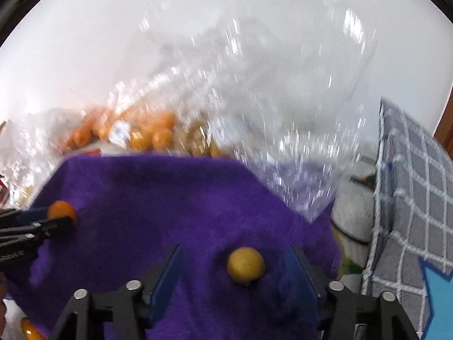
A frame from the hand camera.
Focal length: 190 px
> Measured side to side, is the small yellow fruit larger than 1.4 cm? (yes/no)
yes
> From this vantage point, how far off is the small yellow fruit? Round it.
13 cm
